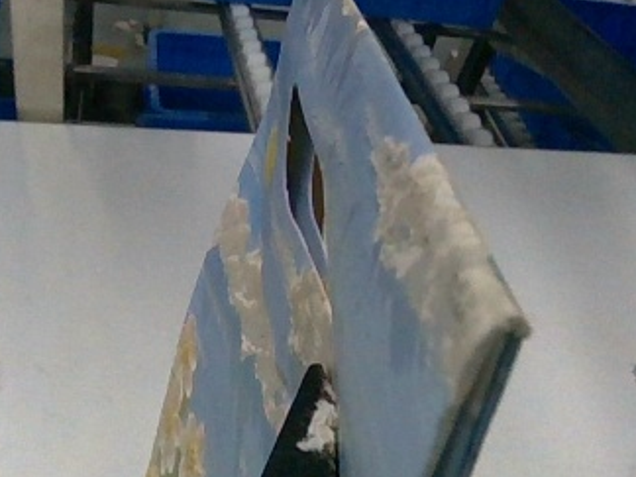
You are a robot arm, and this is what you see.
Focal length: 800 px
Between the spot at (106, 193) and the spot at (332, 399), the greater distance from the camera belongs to the spot at (106, 193).
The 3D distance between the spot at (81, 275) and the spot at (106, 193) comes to 8.1 centimetres.
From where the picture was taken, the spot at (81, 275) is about 54.1 centimetres away.
